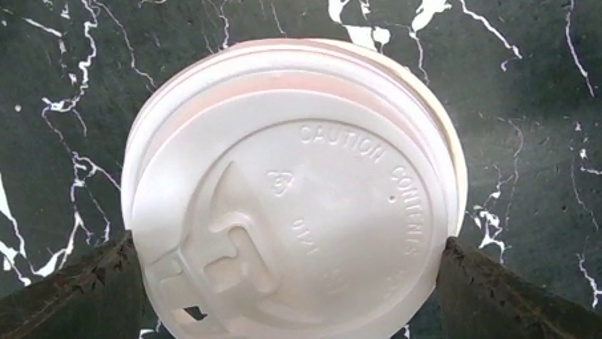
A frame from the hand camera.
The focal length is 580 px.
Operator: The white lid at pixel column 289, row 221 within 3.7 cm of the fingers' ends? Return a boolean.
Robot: true
